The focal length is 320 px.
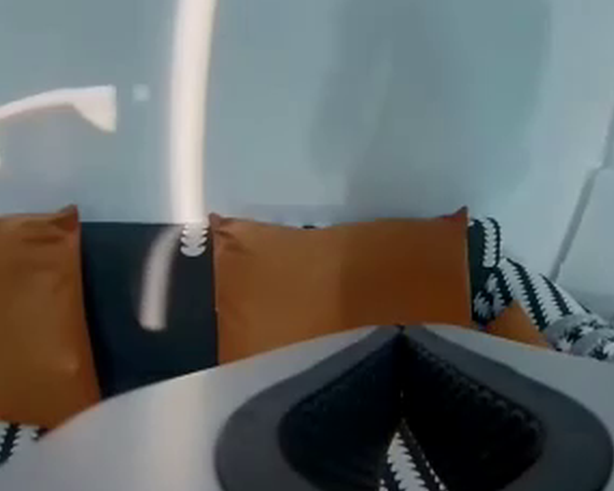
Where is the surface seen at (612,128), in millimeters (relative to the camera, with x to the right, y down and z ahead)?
(1065, -373, 770)

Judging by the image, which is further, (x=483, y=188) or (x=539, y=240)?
(x=539, y=240)

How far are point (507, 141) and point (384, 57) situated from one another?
42.5 centimetres

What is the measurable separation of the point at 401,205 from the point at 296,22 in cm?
47.1

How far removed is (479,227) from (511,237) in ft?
0.65

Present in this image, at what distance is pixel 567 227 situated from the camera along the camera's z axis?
0.95 meters

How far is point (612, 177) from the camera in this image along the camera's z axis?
797mm

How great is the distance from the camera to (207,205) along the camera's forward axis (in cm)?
66.9

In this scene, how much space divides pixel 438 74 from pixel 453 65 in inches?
1.73

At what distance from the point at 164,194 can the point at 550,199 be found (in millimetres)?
1085

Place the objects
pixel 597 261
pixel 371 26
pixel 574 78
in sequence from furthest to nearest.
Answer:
pixel 597 261
pixel 574 78
pixel 371 26

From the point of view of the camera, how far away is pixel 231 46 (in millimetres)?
515

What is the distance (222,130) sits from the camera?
59.5 centimetres

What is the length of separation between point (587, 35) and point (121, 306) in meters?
1.36

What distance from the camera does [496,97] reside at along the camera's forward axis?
2.120ft

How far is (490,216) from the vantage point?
83.6cm

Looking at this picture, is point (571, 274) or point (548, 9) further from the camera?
point (571, 274)

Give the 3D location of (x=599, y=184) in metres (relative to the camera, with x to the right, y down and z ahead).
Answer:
(1.039, -0.176, 0.856)

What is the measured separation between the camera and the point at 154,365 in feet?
2.29

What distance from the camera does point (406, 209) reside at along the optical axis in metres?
0.77

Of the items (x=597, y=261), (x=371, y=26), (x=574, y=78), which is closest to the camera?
(x=371, y=26)

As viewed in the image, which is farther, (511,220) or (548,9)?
(511,220)

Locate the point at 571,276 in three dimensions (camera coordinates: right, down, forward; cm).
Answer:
(100.9, 17.4, 102.2)
